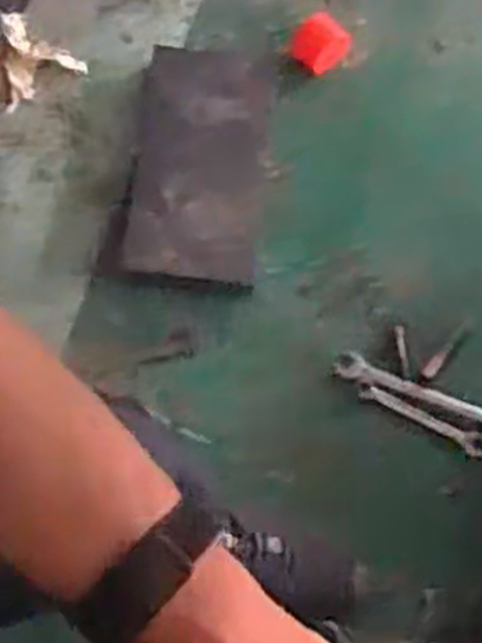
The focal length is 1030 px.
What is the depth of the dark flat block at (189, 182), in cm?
123.4
